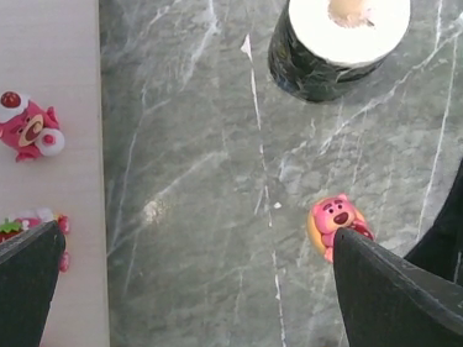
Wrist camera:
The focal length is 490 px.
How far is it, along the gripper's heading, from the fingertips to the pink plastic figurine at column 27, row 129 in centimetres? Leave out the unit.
17.4
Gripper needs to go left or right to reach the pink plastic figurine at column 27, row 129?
left
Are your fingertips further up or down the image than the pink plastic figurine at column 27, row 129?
down
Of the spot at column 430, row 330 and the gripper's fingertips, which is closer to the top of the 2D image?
the gripper's fingertips
